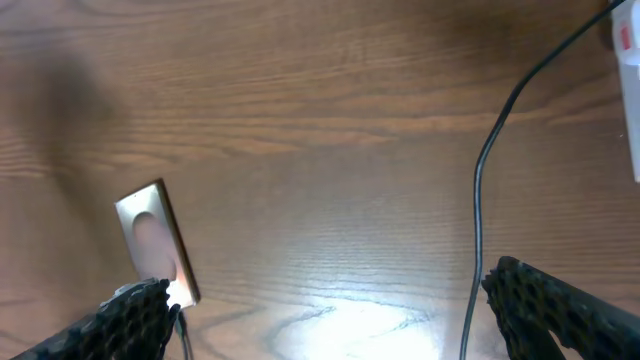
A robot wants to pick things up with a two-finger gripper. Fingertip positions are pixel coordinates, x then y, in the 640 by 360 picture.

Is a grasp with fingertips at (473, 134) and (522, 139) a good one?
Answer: No

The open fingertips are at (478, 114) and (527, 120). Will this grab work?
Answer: Yes

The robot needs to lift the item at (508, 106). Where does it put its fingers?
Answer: [[489, 108], [518, 116]]

